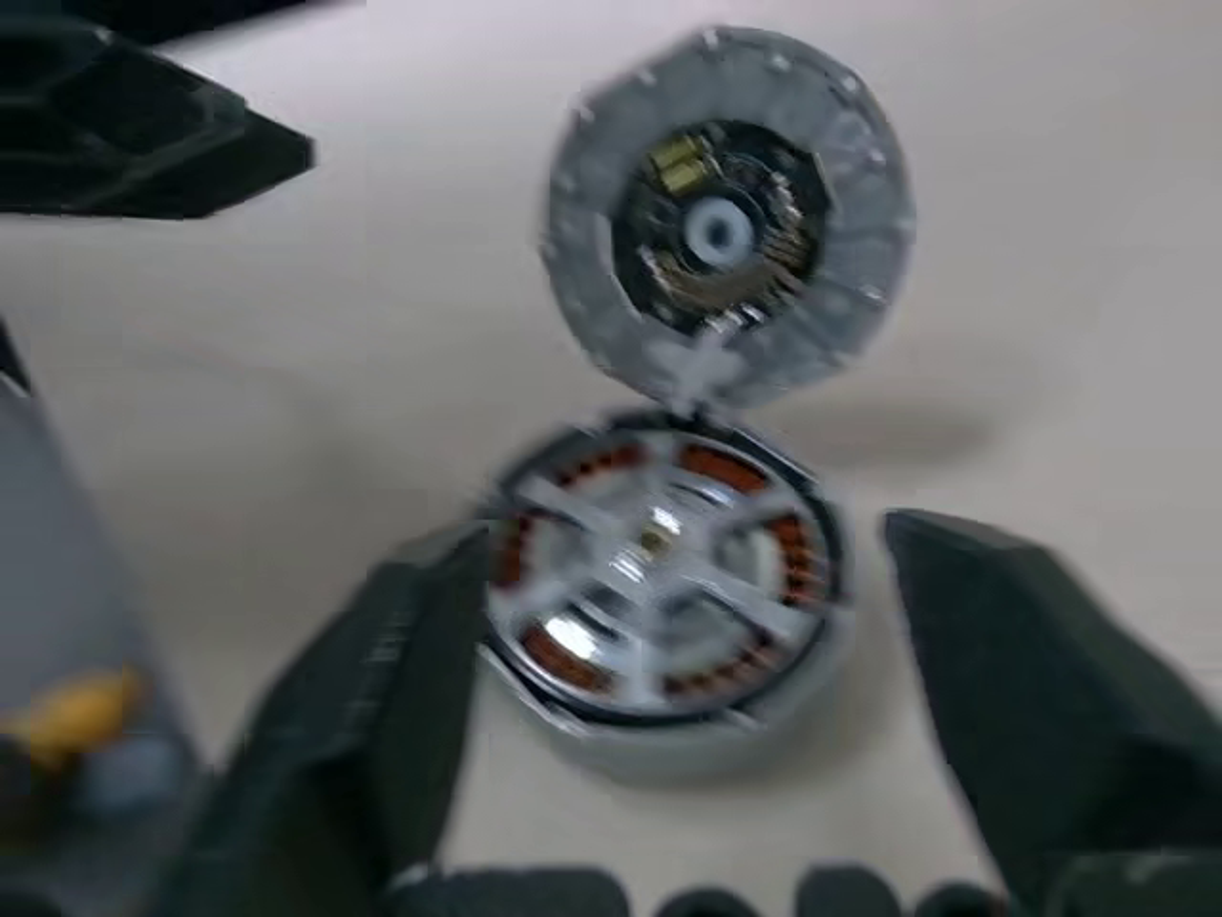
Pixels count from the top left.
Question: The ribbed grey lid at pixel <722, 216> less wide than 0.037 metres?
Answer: no

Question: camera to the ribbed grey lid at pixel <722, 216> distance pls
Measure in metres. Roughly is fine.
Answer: 0.19 metres, roughly.

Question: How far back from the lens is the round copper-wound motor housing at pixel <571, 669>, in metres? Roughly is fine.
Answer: That's 0.17 metres.

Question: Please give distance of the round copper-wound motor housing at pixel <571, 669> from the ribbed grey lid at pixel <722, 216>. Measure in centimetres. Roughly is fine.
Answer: My estimate is 12 centimetres.

